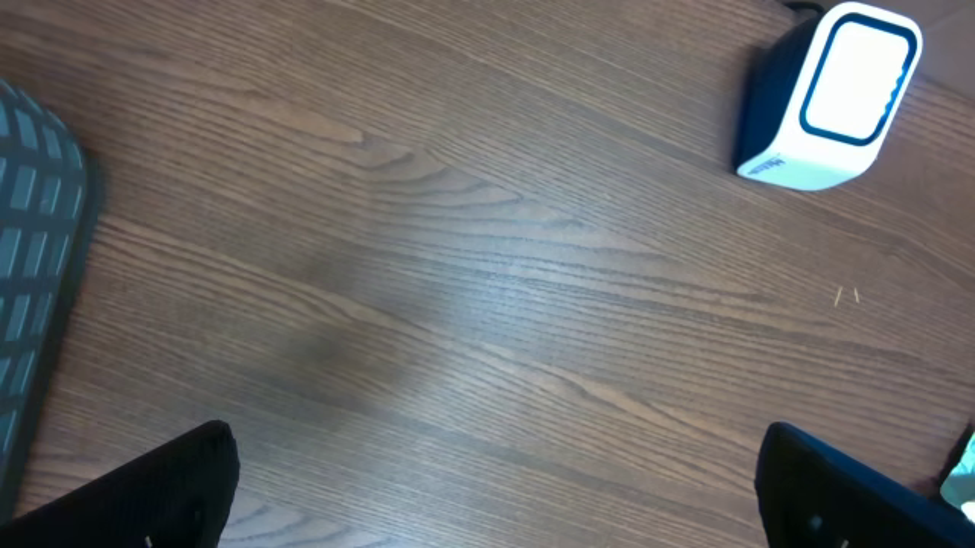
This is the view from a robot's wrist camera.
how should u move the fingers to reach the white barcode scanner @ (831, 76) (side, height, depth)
right 0.251 m, then up 0.045 m, then forward 0.317 m
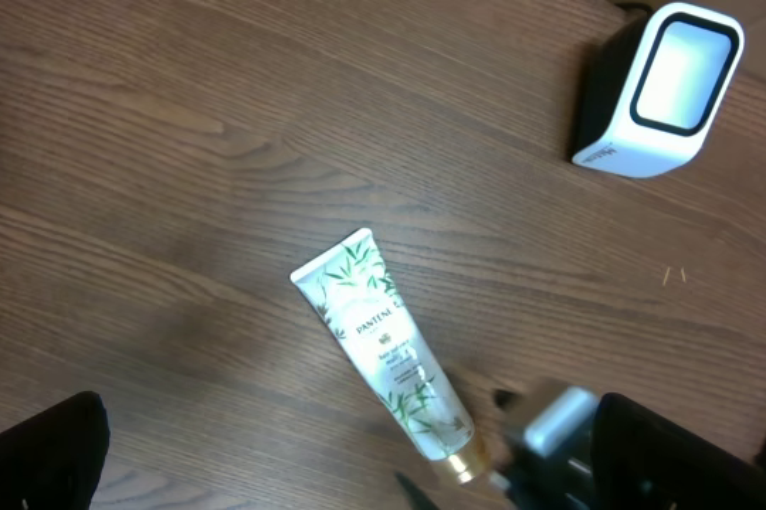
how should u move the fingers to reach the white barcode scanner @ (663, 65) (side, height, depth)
right 0.253 m, then up 0.049 m, then forward 0.319 m
